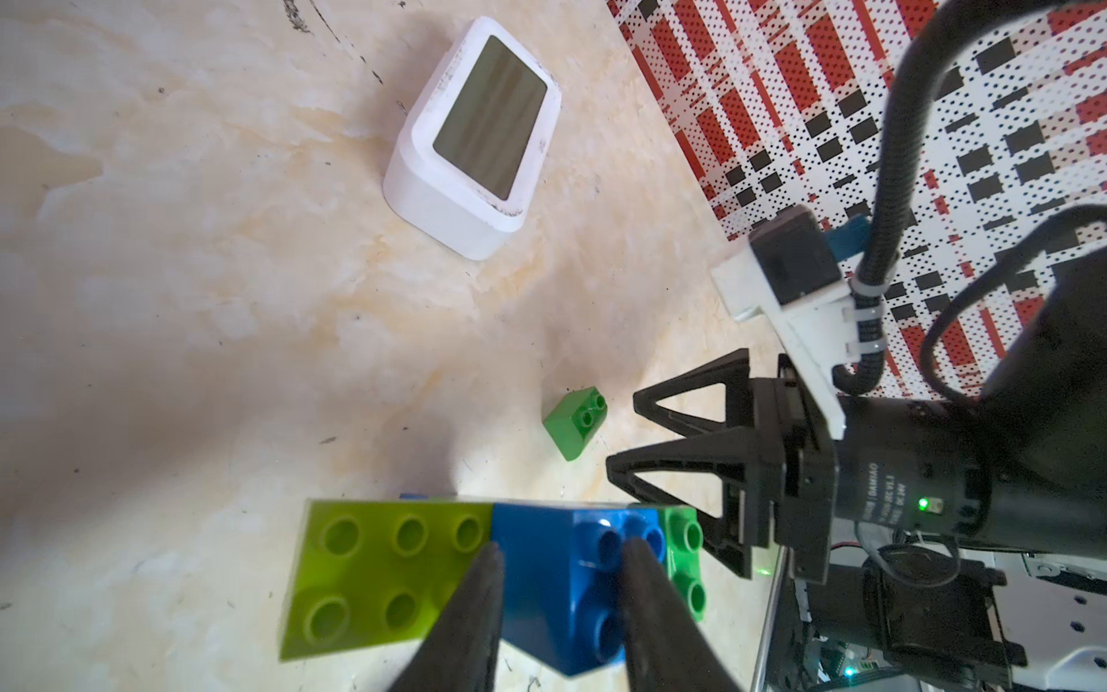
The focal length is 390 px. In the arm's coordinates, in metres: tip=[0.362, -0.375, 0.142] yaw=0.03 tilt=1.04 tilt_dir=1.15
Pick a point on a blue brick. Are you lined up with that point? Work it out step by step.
Blue brick: at (559, 544)
Going straight down, the gripper lands at: (558, 562)
Error right in the image ≈ -0.003 m
Error up in the image ≈ 0.004 m
Image right, in the arm's axes = (cos(yaw), sin(yaw)) = (cos(0.03), sin(0.03)) = (1.000, 0.030)
Image up, in the arm's axes = (-sin(yaw), cos(yaw)) = (-0.030, 1.000)
Move = error right * image right + error up * image up = -0.003 * (1.000, 0.030) + 0.004 * (-0.030, 1.000) = (-0.003, 0.004) m
Goal = tip + move = (0.362, -0.375) + (-0.003, 0.004) = (0.359, -0.371) m
Distance to move = sqrt((-0.003)^2 + 0.004^2) = 0.005 m
Lined up (within 0.02 m)? 0.005 < 0.02, so yes
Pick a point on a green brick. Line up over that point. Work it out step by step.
Green brick: at (386, 556)
Going straight down, the gripper lands at: (558, 562)
Error right in the image ≈ -0.034 m
Error up in the image ≈ 0.001 m
Image right, in the arm's axes = (cos(yaw), sin(yaw)) = (cos(0.03), sin(0.03)) = (1.000, 0.030)
Image up, in the arm's axes = (-sin(yaw), cos(yaw)) = (-0.030, 1.000)
Move = error right * image right + error up * image up = -0.034 * (1.000, 0.030) + 0.001 * (-0.030, 1.000) = (-0.034, 0.000) m
Goal = tip + move = (0.362, -0.375) + (-0.034, 0.000) = (0.328, -0.375) m
Distance to move = sqrt((-0.034)^2 + 0.000^2) = 0.034 m
Lined up to begin with (within 0.02 m)? 0.034 >= 0.02, so no
